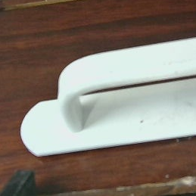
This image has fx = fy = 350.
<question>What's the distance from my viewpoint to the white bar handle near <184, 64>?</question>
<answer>about 12.9 centimeters</answer>
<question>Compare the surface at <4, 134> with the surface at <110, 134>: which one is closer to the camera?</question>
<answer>the surface at <110, 134></answer>
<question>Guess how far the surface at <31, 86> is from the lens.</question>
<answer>about 20.0 centimeters</answer>
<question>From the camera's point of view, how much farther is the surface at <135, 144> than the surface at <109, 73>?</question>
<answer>about 2.6 centimeters</answer>
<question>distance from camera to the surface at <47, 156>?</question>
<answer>about 16.5 centimeters</answer>
